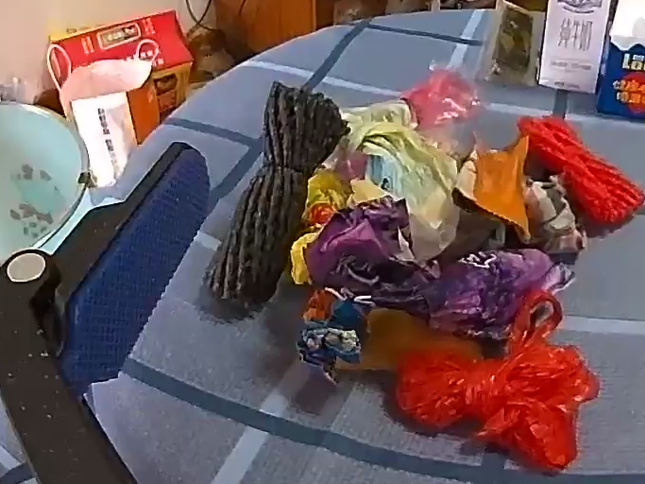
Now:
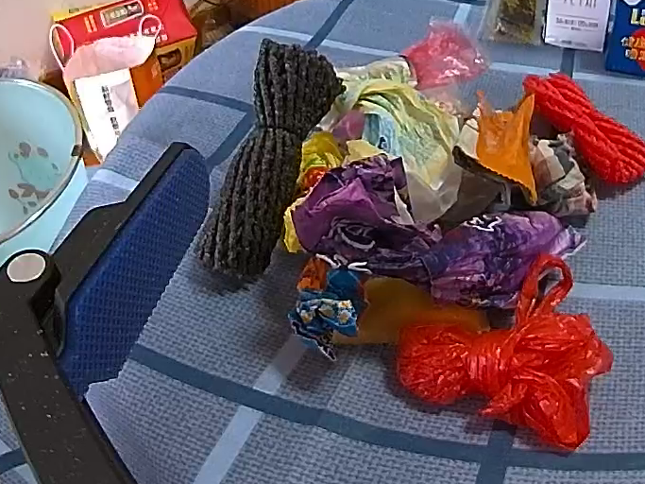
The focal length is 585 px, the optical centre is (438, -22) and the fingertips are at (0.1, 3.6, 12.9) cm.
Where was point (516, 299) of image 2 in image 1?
[508, 330]
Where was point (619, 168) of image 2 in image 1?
[608, 208]
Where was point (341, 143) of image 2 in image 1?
[344, 181]
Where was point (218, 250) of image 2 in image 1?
[227, 280]
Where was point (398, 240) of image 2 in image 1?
[400, 275]
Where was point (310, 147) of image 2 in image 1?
[314, 184]
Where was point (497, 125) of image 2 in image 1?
[492, 165]
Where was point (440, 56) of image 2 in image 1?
[439, 98]
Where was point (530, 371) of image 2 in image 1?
[522, 397]
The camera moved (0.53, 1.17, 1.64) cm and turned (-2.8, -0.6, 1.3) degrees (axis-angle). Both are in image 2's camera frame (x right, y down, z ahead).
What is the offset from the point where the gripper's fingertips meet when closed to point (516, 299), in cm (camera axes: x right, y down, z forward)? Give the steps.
Same point in image 1: (508, 330)
Lens distortion: too large to triangulate
Depth ≈ 24.3 cm
Right of the camera ≈ 3.6 cm
Down from the camera ≈ 15.0 cm
Offset = (right, down, depth) − fingertips = (3.6, 15.0, 24.3) − (0.1, 3.6, 12.9) = (3.5, 11.4, 11.4) cm
Would the fingertips close on that exact spot? no
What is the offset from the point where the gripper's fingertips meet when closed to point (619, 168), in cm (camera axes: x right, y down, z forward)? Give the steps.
Same point in image 1: (608, 208)
Lens distortion: too large to triangulate
Depth ≈ 33.3 cm
Right of the camera ≈ 11.1 cm
Down from the camera ≈ 11.7 cm
Offset = (right, down, depth) − fingertips = (11.1, 11.7, 33.3) − (0.1, 3.6, 12.9) = (11.0, 8.1, 20.4) cm
Would the fingertips close on that exact spot? no
